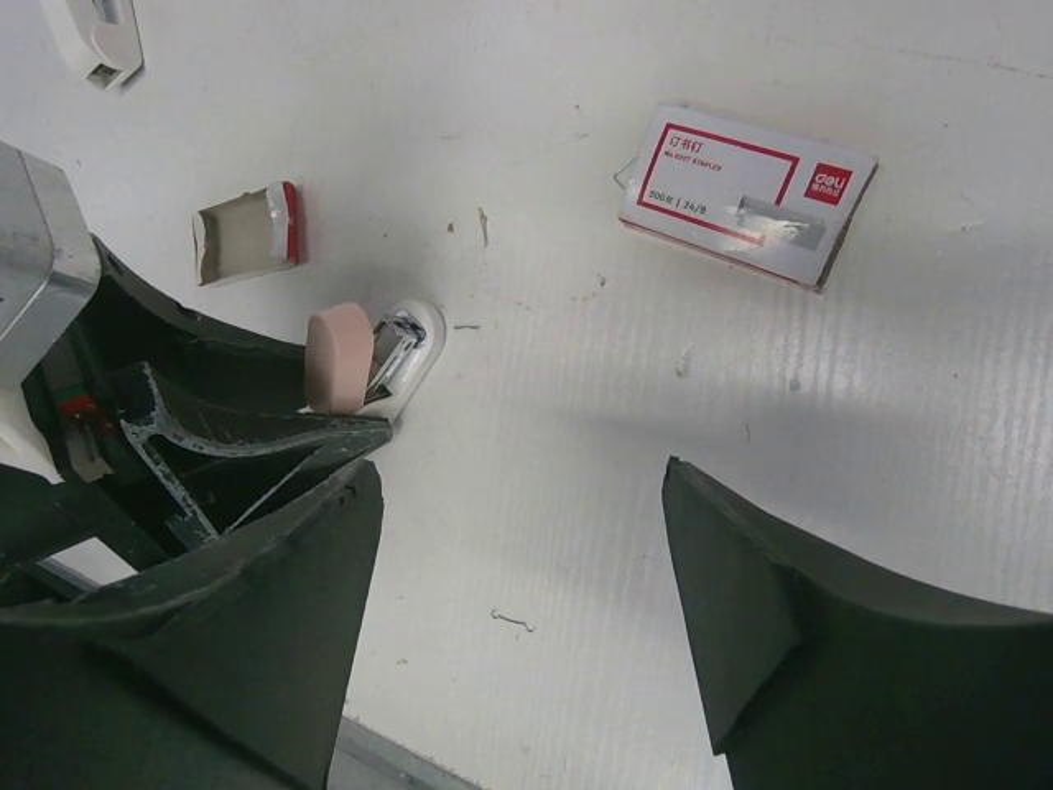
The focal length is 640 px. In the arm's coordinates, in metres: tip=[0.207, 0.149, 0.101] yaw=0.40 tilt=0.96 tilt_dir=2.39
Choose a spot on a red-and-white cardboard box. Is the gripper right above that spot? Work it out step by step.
Red-and-white cardboard box: pixel (762, 198)
Going straight down, the gripper lands at: (650, 441)
Offset right in the image ≈ 0.040 m
Offset up in the image ≈ 0.076 m
Image right, in the arm's axes = (cos(yaw), sin(yaw)) = (cos(0.40), sin(0.40)) = (0.921, 0.389)
Image up, in the arm's axes = (-sin(yaw), cos(yaw)) = (-0.389, 0.921)
Move = offset right × image right + offset up × image up = 0.040 × (0.921, 0.389) + 0.076 × (-0.389, 0.921) = (0.007, 0.086) m
New position = tip + move = (0.207, 0.149) + (0.007, 0.086) = (0.214, 0.235) m
Length of the move = √(0.007² + 0.086²) = 0.086 m
Lined up (within 0.02 m)? 0.086 ≥ 0.02, so no
